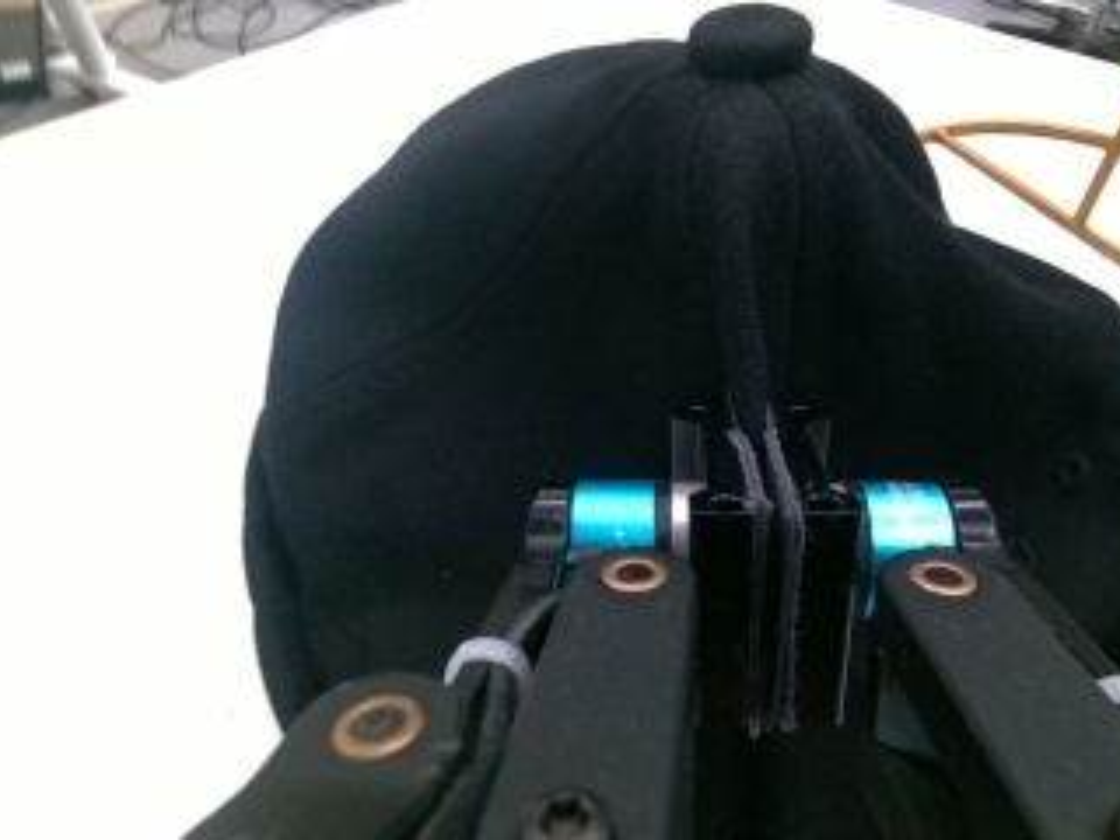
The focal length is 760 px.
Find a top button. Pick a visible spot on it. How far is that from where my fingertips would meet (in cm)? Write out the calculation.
Where the fingertips would meet: at (733, 470), depth ≈ 11.4 cm
Top button: at (747, 40), depth ≈ 9.4 cm
Forward = object depth - fingertip depth = 9.4 - 11.4 = -2.0 cm
Right of the fingertips ≈ 0.0 cm
Down from the fingertips ≈ -5.5 cm
Distance = √(forward² + right² + down²) = √((-2.0)² + 0.0² + (-5.5)²) = 5.9 cm
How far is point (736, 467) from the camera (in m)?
0.09
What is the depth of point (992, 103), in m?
0.35
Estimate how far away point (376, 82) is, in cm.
33.5
